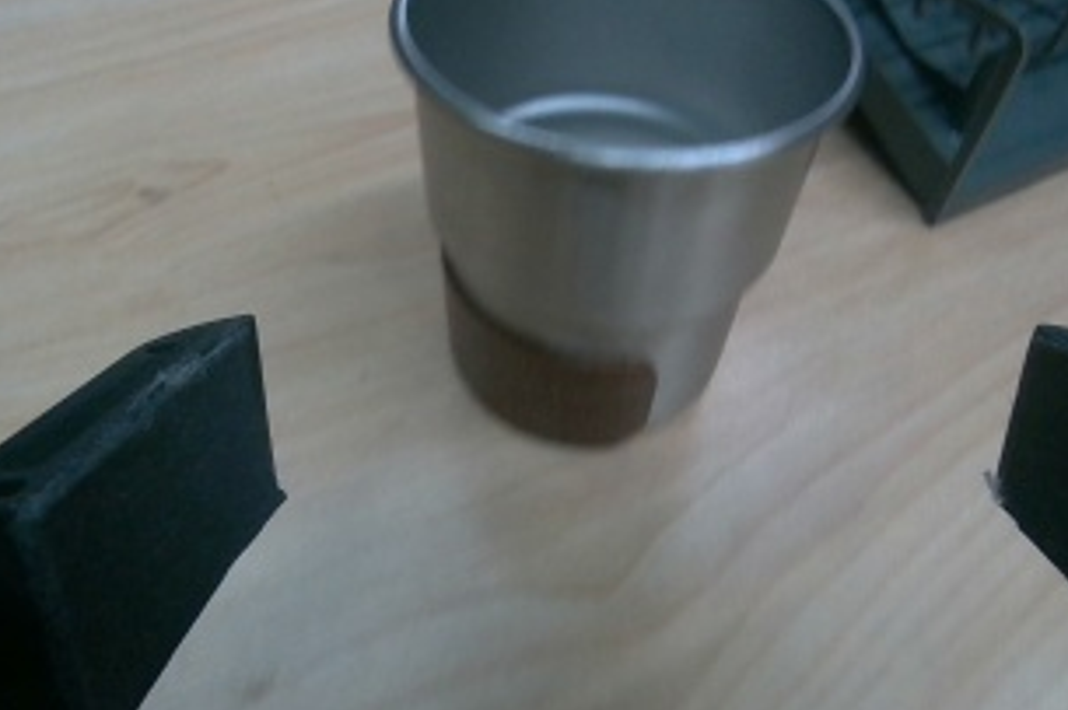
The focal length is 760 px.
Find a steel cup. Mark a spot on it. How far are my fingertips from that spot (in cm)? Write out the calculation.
Where the fingertips would meet: pixel (628, 376), depth ≈ 11.4 cm
Steel cup: pixel (628, 169), depth ≈ 10.5 cm
Forward = object depth − fingertip depth = 10.5 − 11.4 = -0.9 cm
Right of the fingertips ≈ -0.1 cm
Down from the fingertips ≈ -2.9 cm
Distance = √(forward² + right² + down²) = √((-0.9)² + (-0.1)² + (-2.9)²) = 3.0 cm
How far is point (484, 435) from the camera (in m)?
0.170
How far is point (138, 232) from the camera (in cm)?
20.4
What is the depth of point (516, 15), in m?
0.158
